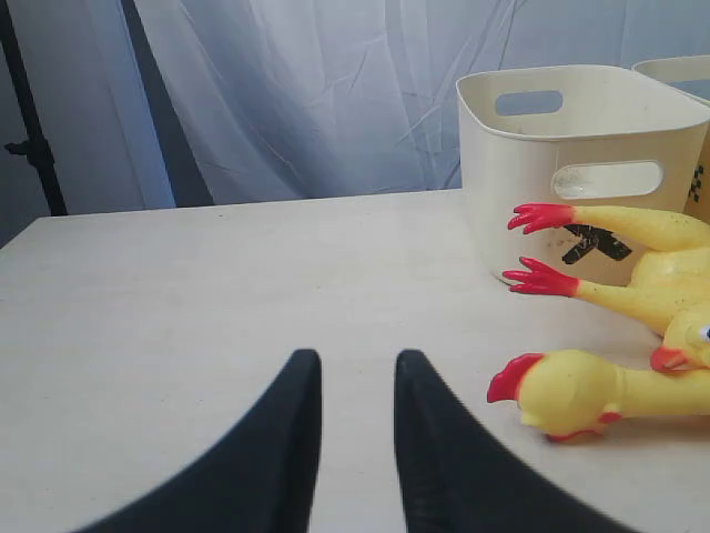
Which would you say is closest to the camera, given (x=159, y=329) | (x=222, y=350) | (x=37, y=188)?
(x=222, y=350)

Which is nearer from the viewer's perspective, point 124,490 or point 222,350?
point 124,490

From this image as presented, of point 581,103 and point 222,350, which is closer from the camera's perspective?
point 222,350

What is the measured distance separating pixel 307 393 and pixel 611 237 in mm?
411

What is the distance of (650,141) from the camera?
399mm

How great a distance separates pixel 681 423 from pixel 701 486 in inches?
1.83

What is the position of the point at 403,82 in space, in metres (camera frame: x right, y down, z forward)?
(0.072, -0.230, 0.792)

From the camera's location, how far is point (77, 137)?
0.971m

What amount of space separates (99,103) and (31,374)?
0.638m

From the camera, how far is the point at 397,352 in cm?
42.3

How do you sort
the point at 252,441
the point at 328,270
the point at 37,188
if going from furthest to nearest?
1. the point at 37,188
2. the point at 328,270
3. the point at 252,441

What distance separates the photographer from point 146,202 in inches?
41.21

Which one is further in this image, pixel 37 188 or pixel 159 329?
pixel 37 188

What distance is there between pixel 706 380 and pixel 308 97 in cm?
65.6

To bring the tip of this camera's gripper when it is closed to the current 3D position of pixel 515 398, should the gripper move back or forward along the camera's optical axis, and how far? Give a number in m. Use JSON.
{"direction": "forward", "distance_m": 0.210}

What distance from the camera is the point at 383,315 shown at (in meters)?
0.468

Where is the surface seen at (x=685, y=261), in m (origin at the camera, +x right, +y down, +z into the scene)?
(0.226, 0.013, 0.377)

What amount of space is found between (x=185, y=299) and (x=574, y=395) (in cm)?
35.0

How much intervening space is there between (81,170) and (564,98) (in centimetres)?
82.7

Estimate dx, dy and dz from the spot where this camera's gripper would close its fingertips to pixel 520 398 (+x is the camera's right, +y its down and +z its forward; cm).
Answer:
(9.6, 5.9, 20.2)

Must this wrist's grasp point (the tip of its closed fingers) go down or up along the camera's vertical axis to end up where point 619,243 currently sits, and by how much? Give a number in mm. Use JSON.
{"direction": "up", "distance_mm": 30}

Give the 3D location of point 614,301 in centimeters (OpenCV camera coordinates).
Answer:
(17.2, 3.9, 36.4)

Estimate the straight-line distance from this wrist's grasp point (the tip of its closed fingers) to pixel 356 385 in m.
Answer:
0.284

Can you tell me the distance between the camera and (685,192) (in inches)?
17.16

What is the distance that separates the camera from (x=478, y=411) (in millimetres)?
365

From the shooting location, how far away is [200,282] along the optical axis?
54.0 cm

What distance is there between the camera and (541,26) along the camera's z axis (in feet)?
2.424
